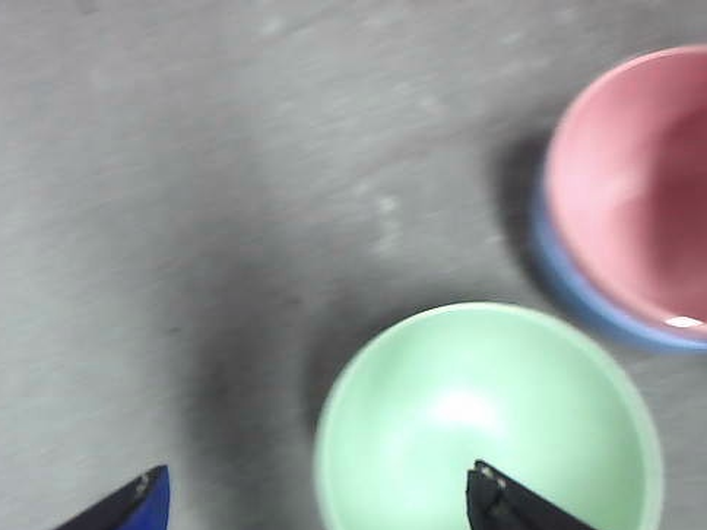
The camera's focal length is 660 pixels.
Question: Give me the in-plane correction for aiming the gripper at the red bowl at (669, 190).
[A] 205 mm right / 23 mm up
[B] 205 mm left / 23 mm up
[C] 205 mm right / 23 mm down
[D] 205 mm left / 23 mm down
Answer: [A] 205 mm right / 23 mm up

Question: Which way is the green bowl at (456, 411) from the gripper, left or right?
[A] left
[B] right
Answer: [B] right

Question: How far forward of the tool tip is the green bowl at (456, 411), along the tool axis?
[A] 439 mm
[B] 219 mm
[C] 55 mm
[D] 110 mm
Answer: [B] 219 mm

